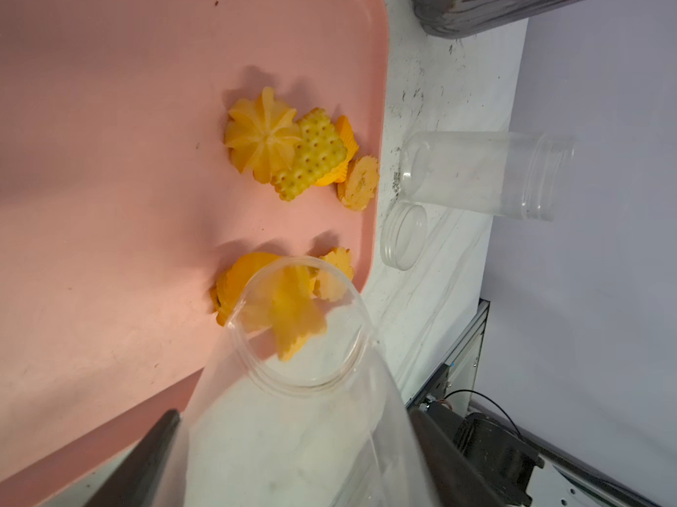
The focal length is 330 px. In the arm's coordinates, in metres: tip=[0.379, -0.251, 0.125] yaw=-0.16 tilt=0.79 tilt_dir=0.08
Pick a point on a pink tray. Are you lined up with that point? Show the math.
Pink tray: at (49, 209)
Going straight down, the gripper lands at: (151, 303)
Error right in the picture ≈ -0.034 m
Error up in the picture ≈ 0.051 m
Picture right, in the arm's axes = (cos(yaw), sin(yaw)) = (cos(-0.16), sin(-0.16)) = (0.987, -0.159)
Picture up, in the arm's axes = (-sin(yaw), cos(yaw)) = (0.159, 0.987)
Move = error right × picture right + error up × picture up = -0.034 × (0.987, -0.159) + 0.051 × (0.159, 0.987) = (-0.025, 0.056) m
New position = tip + move = (0.379, -0.251) + (-0.025, 0.056) = (0.354, -0.195) m
Distance to move = √((-0.025)² + 0.056²) = 0.061 m
Lined up (within 0.02 m)? 0.061 ≥ 0.02, so no
